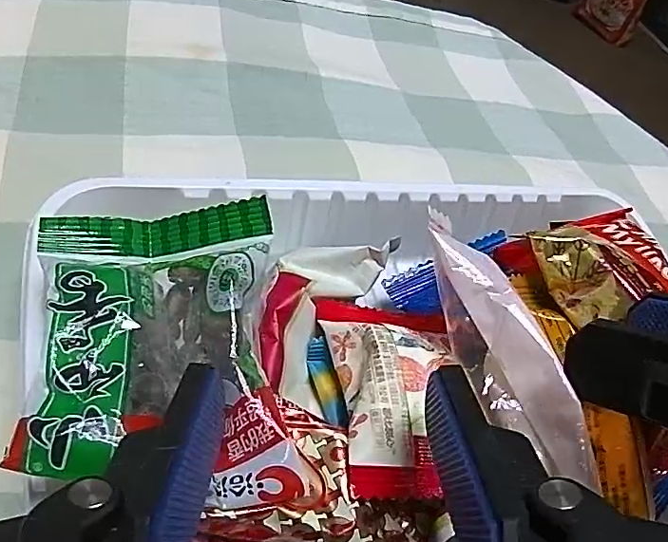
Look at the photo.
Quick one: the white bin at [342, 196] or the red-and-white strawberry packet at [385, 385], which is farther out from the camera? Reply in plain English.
Farther: the white bin

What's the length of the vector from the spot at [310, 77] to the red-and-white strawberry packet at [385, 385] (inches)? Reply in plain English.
About 8.5 in apart.

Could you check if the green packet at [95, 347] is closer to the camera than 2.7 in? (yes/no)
no

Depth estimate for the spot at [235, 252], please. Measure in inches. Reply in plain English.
Somewhere near 5.5 in.

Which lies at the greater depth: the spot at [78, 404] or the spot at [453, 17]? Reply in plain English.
The spot at [453, 17] lies farther out.

